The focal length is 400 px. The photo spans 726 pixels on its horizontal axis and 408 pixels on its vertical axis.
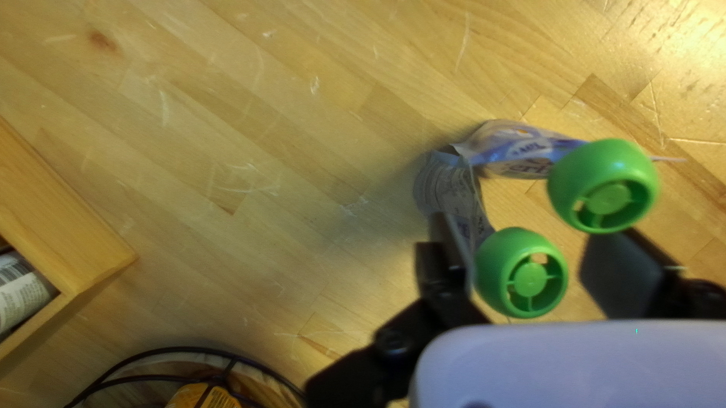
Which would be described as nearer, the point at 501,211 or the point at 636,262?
the point at 636,262

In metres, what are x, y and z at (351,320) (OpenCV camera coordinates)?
(-0.008, 0.087, 0.315)

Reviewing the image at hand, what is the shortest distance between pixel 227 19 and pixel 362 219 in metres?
0.162

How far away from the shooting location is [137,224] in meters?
0.304

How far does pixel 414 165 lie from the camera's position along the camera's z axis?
279mm

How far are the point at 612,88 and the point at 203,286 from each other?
326mm

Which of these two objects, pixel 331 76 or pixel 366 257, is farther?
pixel 366 257

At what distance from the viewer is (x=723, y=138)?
26.2 cm

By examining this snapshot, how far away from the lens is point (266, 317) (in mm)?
320

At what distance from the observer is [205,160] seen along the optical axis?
28.8cm

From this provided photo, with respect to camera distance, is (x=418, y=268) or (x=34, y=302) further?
(x=34, y=302)

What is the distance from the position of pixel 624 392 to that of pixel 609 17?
0.852ft

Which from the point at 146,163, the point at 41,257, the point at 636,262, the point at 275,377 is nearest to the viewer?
the point at 636,262

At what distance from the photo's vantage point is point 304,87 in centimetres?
27.0

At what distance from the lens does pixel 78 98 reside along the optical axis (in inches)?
11.07

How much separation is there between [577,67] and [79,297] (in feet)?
1.194

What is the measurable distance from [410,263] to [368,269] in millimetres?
32

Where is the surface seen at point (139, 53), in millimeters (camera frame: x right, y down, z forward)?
(-151, -108, 270)

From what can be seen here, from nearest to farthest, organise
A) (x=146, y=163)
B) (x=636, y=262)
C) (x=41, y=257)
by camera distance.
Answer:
(x=636, y=262) → (x=41, y=257) → (x=146, y=163)

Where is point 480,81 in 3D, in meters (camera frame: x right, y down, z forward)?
(0.079, -0.086, 0.262)

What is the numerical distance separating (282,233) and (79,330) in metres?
0.200

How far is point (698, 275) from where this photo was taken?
0.288 m

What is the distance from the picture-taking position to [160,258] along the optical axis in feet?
1.021
